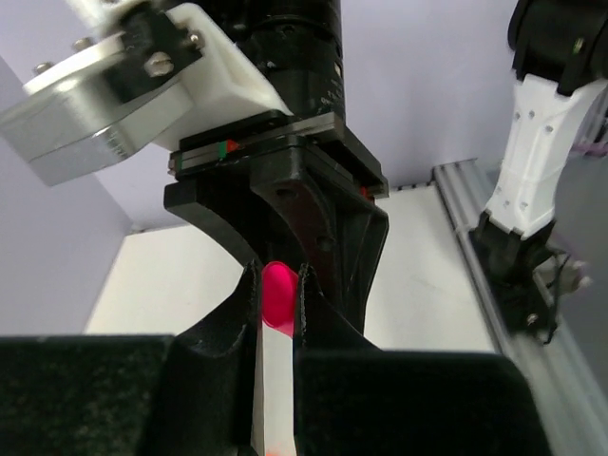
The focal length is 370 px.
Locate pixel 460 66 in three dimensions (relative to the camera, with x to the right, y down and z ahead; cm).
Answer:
(27.0, -28.2, 63.2)

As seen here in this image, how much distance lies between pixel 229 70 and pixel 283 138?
0.087ft

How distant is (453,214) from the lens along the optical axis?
0.677m

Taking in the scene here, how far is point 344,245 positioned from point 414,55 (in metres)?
0.557

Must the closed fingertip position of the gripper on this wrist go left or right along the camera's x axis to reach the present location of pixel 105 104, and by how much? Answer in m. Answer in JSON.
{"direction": "left", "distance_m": 0.041}

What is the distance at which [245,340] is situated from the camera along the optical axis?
78mm

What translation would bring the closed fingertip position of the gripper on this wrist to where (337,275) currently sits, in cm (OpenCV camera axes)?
(2.1, 0.2, 1.4)

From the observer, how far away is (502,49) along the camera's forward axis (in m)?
0.612

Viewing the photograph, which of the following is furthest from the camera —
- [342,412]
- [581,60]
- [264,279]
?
[581,60]

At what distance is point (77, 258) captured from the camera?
717mm

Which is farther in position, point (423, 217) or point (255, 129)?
point (423, 217)

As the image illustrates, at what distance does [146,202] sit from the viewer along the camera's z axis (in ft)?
2.855

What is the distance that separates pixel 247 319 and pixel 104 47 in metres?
0.073

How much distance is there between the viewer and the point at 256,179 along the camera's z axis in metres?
0.125

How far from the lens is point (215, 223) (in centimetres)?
15.1

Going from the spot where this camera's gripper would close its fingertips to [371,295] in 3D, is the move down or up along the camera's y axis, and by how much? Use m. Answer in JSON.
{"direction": "down", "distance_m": 0.089}

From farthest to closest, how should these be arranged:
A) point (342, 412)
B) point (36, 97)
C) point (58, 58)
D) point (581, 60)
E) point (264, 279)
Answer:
point (58, 58) → point (581, 60) → point (264, 279) → point (36, 97) → point (342, 412)

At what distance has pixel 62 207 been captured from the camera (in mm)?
699

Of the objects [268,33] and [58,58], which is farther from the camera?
[58,58]

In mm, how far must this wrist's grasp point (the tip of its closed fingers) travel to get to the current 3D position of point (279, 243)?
26

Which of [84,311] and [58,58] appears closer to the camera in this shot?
[58,58]

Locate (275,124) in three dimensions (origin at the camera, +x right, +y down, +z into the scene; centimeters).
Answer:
(-0.9, -3.6, 12.8)

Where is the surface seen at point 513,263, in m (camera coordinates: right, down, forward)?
(0.280, 0.044, 0.490)

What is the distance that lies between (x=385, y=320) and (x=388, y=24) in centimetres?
46.6

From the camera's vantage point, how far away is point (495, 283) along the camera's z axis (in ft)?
1.823

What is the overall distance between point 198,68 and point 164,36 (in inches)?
0.60

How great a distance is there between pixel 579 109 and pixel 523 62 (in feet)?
0.222
